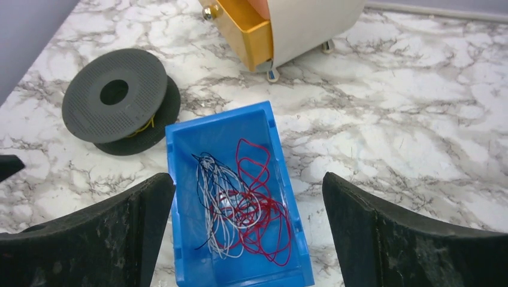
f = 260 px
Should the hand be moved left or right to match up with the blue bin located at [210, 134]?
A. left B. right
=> A.
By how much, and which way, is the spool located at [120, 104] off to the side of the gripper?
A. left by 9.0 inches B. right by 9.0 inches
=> A.
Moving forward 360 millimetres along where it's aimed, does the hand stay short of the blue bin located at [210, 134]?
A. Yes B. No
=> B.
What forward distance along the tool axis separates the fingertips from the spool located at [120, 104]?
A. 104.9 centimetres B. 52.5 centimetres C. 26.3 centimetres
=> C.
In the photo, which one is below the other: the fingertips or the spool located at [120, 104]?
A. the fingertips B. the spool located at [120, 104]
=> A.
